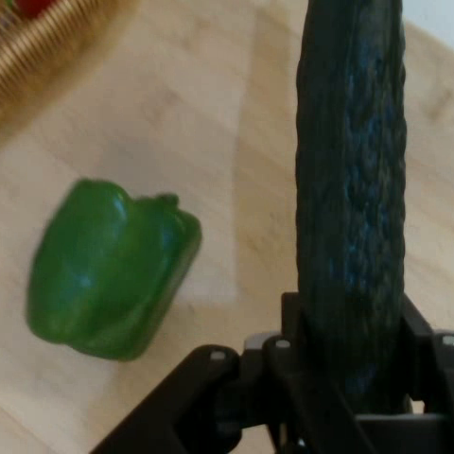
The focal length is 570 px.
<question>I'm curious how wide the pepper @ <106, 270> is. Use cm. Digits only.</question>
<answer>6.8</answer>
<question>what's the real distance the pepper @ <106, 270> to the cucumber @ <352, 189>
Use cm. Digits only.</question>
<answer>14.3</answer>
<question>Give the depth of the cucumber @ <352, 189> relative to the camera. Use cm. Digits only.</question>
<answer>14.3</answer>
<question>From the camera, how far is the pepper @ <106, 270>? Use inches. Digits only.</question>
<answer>9.9</answer>
